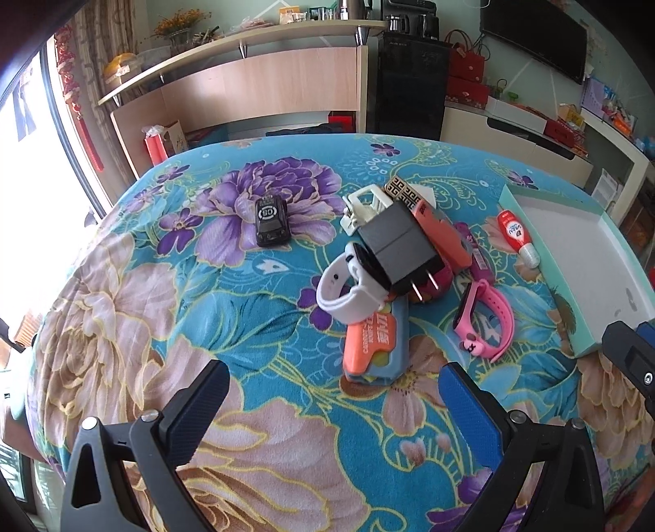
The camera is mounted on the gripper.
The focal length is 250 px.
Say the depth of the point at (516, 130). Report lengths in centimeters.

I'd estimate 99.7cm.

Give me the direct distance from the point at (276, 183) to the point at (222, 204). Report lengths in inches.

Around 3.2in, point to point.

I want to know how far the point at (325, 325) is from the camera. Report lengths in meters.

The camera is 0.181m from the point at (325, 325).

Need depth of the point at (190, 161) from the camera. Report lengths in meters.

Its depth is about 0.382m.

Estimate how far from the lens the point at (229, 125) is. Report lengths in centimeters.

120.8cm.

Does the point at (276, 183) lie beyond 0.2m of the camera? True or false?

true

